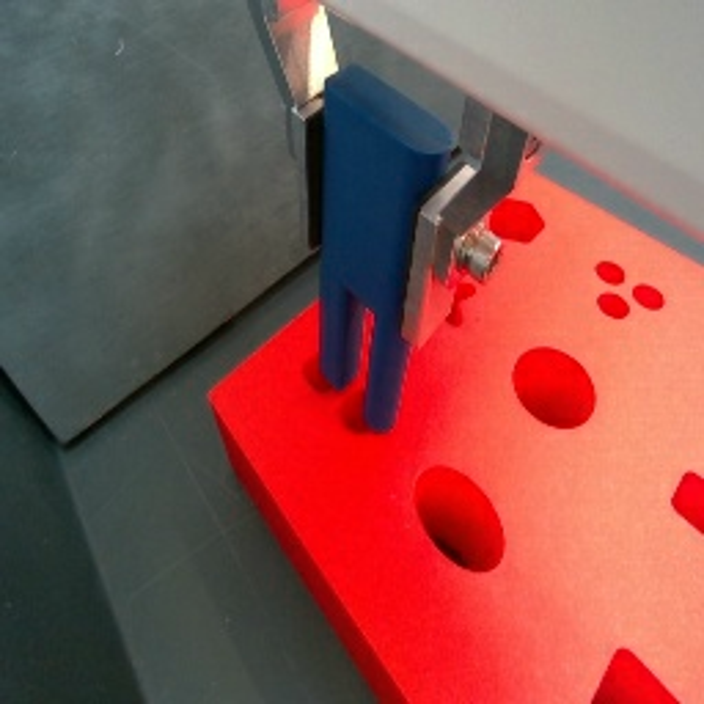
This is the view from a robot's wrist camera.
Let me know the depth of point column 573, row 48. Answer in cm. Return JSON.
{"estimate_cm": 6.3}

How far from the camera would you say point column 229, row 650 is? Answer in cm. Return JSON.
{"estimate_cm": 18.9}

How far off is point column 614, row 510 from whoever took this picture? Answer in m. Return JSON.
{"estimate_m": 0.162}

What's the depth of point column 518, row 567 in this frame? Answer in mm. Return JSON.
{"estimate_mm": 153}

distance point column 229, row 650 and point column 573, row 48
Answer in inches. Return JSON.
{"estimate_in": 7.9}

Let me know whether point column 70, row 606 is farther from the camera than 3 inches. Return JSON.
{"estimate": true}

